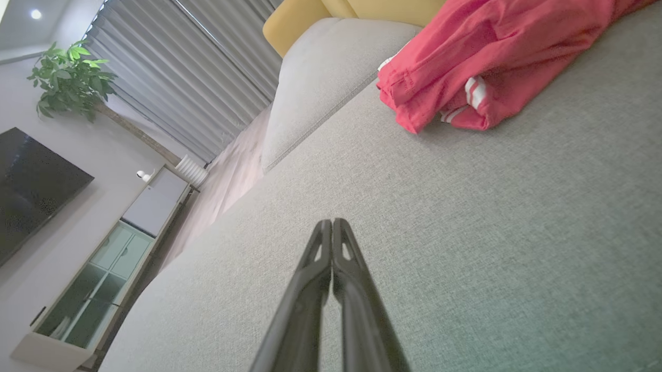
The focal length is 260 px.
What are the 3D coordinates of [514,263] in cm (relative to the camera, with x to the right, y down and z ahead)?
(10.7, 4.5, 14.8)

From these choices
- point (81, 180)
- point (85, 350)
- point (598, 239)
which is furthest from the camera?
point (81, 180)

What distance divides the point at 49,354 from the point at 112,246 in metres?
0.77

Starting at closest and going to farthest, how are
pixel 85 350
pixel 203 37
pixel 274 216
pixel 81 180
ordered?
pixel 274 216
pixel 85 350
pixel 81 180
pixel 203 37

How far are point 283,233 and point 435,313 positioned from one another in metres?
0.19

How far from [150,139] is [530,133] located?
383.9 cm

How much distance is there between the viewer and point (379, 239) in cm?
21.4

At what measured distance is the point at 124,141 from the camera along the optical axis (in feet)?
9.78

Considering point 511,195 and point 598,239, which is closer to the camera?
point 598,239

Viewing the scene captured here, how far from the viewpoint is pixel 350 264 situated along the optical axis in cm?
7.7

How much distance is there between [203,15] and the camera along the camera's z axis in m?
3.15

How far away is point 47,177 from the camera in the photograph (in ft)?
6.68

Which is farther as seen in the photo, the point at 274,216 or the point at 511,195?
the point at 274,216

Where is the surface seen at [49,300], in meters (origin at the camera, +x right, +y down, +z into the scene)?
(-1.900, 0.766, 1.609)

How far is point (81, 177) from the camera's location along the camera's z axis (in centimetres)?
226.5

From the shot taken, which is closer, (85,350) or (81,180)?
(85,350)

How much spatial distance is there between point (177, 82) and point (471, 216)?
4136mm

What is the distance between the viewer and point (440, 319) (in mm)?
155

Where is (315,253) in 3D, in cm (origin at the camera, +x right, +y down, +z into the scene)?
(-0.5, 2.2, 8.5)

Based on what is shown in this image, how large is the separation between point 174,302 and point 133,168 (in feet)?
10.28

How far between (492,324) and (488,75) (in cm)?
18.6

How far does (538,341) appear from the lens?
0.12 m

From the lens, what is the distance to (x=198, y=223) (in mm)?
2225
